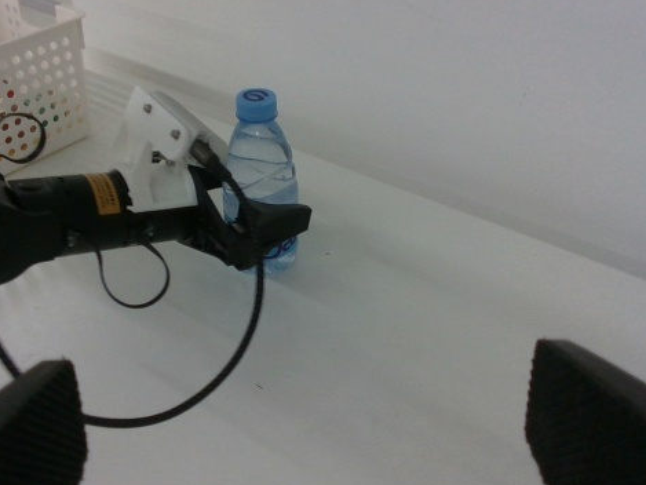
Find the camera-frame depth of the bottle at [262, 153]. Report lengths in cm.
~49 cm.
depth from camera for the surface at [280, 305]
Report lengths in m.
~0.53 m.
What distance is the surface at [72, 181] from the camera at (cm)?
~40 cm.
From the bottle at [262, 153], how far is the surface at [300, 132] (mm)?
~305 mm.
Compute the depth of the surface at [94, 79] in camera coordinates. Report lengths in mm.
~882 mm.
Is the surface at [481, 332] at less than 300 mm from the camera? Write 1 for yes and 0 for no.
0
